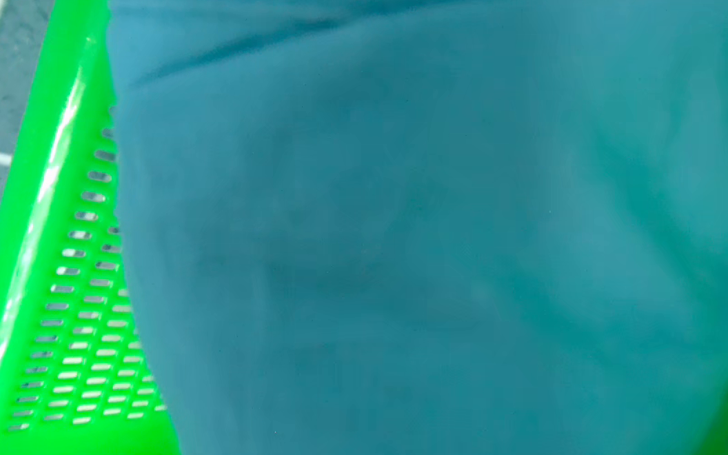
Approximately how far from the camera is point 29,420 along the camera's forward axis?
18.2cm

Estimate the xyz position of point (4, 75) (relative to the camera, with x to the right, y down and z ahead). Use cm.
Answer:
(-16.1, -6.2, 20.7)

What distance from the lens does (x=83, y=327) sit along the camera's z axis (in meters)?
0.180

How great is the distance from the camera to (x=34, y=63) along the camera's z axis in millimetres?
213

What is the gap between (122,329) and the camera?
19.0 cm

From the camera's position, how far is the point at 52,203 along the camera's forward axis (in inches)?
5.88

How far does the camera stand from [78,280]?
0.553 ft

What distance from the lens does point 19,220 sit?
0.151 meters

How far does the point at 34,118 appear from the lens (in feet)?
0.484
